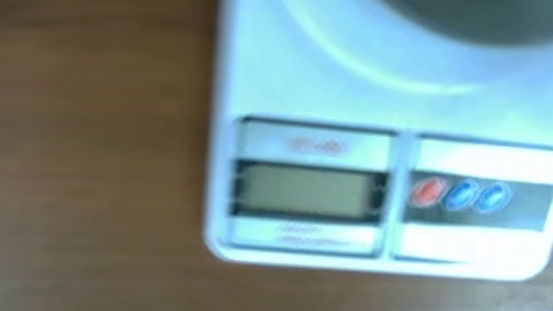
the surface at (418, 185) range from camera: 8.2 in.
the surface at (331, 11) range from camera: 7.2 in.
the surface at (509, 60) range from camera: 7.8 in.
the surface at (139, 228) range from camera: 8.6 in.
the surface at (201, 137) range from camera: 8.6 in.
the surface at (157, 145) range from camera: 8.6 in.
